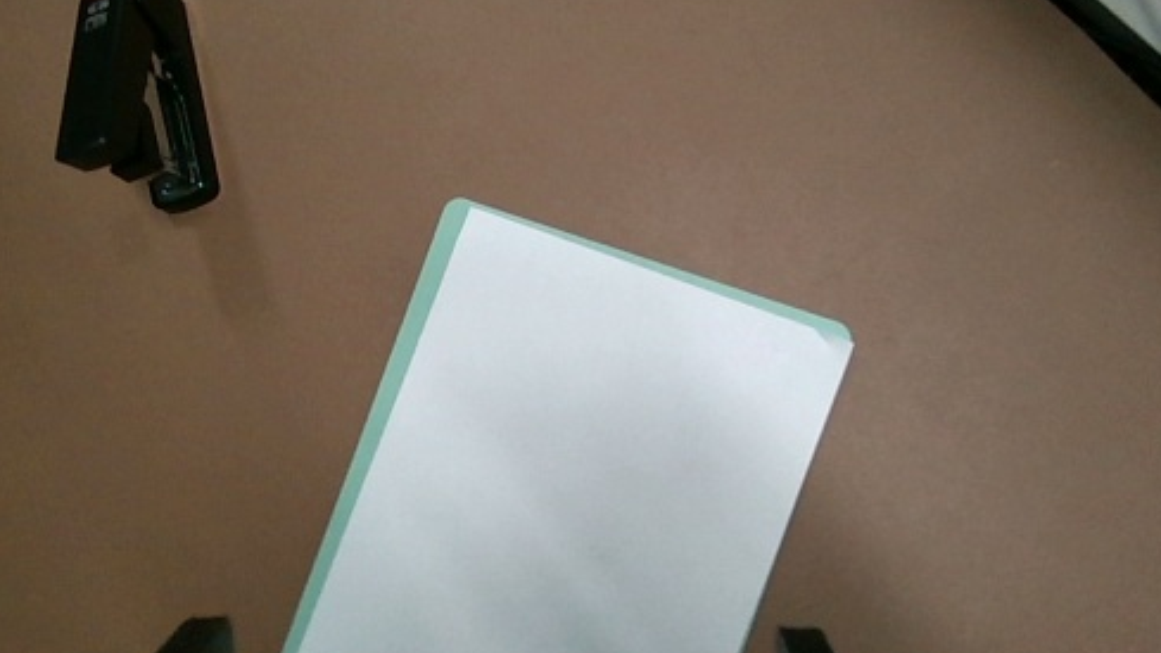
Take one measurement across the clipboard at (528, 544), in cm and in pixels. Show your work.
Real size ≈ 21.8 cm
Edges: (348, 480), (748, 624)
Size in pixels = √((748 − 348)² + (624 − 480)²) = 425 px
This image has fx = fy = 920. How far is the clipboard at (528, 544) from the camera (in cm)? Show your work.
Depth = focal length × real size / size in pixels = 920 × 21.8 / 425 = 47.2 cm
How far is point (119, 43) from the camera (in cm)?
48.1
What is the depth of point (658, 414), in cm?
45.8
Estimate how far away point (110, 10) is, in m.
0.494
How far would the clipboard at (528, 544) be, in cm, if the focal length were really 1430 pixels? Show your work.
Depth = focal length × real size / size in pixels = 1430 × 21.8 / 425 = 73.4 cm
